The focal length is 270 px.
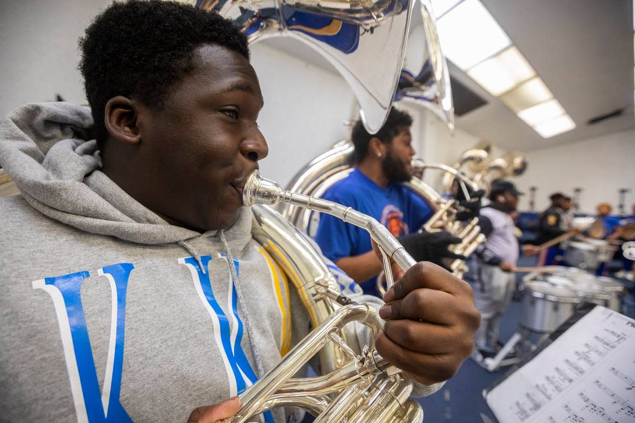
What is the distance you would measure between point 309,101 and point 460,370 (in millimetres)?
1656

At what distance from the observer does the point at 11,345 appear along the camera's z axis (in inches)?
11.4

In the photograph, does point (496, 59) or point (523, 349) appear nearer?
point (523, 349)

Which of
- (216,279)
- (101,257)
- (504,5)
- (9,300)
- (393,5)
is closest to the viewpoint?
(9,300)

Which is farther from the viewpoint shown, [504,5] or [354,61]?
[504,5]

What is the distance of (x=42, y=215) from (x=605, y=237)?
214 inches

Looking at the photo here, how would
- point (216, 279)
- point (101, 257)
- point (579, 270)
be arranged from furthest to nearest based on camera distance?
point (579, 270), point (216, 279), point (101, 257)

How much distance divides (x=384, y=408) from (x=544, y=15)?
88.2 inches

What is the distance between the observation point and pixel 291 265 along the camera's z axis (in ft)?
1.80

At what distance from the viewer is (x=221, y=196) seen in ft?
1.48

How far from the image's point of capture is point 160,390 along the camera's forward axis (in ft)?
1.12

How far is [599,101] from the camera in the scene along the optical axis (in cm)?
303

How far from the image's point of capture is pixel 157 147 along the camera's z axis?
0.43 m

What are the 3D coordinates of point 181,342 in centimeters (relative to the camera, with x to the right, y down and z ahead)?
(-18, 18, 37)

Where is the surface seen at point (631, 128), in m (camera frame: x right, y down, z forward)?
(4.44, -1.18, 3.85)

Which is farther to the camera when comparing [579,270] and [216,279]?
[579,270]

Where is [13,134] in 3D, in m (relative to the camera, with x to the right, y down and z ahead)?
(-0.49, -0.12, 0.44)

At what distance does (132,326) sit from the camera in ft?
1.15

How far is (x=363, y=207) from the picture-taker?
0.97 metres

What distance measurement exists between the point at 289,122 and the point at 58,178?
633 mm

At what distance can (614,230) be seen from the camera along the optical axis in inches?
148

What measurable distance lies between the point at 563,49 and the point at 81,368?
310 centimetres

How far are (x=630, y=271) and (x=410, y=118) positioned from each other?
3.63 m
